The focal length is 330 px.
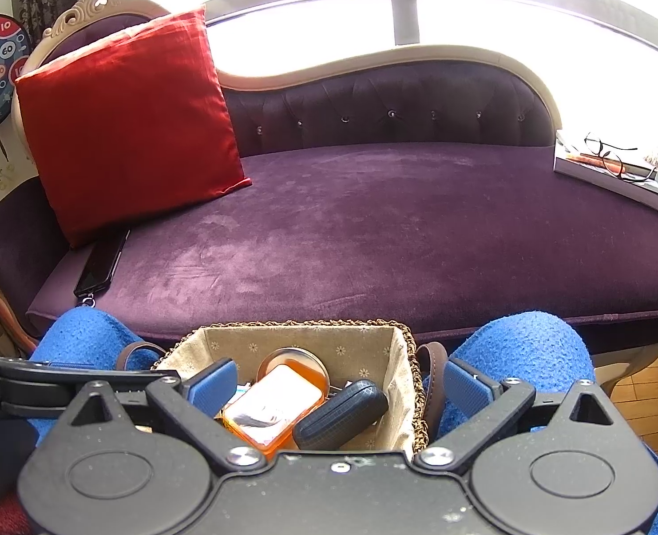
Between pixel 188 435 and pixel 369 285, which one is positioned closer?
pixel 188 435

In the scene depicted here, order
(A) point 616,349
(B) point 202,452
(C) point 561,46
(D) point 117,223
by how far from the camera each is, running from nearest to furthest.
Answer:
(B) point 202,452, (A) point 616,349, (D) point 117,223, (C) point 561,46

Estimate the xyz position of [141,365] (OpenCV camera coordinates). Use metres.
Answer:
(-0.172, 0.088, 0.259)

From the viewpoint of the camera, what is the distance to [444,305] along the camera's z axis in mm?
311

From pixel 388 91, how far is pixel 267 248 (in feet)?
1.390

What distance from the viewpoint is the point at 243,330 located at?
1.065 feet

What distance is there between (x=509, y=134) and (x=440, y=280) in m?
0.491

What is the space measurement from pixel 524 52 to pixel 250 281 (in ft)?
2.810

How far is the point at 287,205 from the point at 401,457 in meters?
0.458

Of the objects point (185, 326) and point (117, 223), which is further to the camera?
point (117, 223)

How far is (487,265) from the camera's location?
33.7cm

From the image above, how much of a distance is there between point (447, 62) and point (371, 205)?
1.296 ft

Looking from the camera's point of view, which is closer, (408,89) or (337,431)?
(337,431)

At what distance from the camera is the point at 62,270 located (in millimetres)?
478

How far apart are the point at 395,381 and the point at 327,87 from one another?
0.595 m

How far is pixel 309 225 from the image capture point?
1.429ft

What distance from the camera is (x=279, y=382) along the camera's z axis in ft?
0.945

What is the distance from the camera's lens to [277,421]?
0.833ft

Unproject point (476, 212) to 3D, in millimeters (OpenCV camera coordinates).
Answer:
(197, -75, 410)

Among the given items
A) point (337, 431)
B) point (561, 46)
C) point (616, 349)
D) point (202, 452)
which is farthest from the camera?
point (561, 46)

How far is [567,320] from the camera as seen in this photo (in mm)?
275

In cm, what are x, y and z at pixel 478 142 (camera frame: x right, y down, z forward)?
(32.1, -27.4, 63.0)

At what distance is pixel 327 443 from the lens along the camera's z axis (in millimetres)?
238
